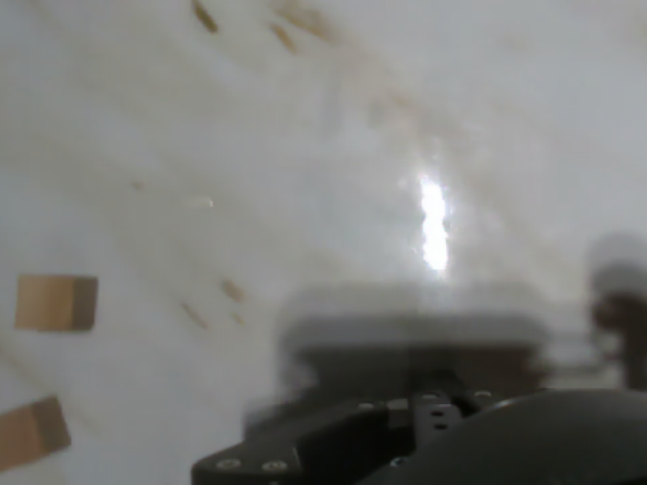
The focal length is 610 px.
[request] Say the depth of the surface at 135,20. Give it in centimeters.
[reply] 23.8
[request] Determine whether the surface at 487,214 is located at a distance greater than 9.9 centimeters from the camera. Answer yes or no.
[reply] Yes
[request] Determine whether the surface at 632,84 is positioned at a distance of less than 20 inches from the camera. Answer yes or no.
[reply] Yes
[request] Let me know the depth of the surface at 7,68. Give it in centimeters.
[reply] 23.9
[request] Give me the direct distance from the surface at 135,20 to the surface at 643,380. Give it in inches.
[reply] 9.0
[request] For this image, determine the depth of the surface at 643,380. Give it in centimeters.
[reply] 21.4
